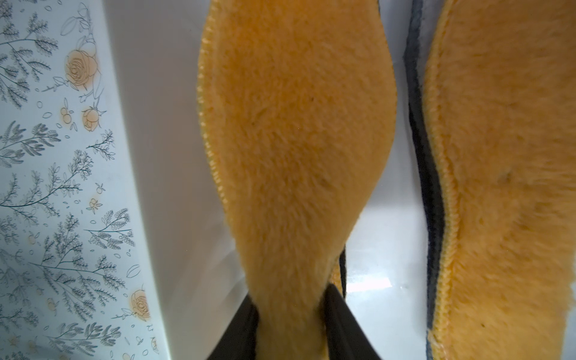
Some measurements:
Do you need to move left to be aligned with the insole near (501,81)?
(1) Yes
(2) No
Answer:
2
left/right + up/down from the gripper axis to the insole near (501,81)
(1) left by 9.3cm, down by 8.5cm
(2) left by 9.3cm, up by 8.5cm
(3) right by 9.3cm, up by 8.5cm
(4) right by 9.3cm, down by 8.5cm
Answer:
3
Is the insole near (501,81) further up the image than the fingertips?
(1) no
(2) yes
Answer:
2
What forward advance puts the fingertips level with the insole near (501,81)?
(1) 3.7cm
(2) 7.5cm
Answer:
1
